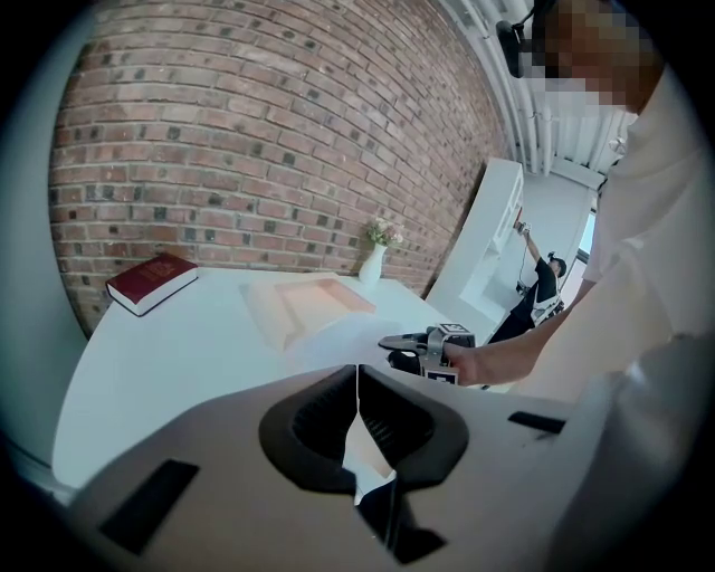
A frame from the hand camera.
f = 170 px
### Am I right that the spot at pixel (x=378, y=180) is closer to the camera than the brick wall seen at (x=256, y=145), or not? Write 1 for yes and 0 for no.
0

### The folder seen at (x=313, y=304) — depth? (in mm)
535 millimetres

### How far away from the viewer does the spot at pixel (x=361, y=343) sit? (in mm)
454 millimetres

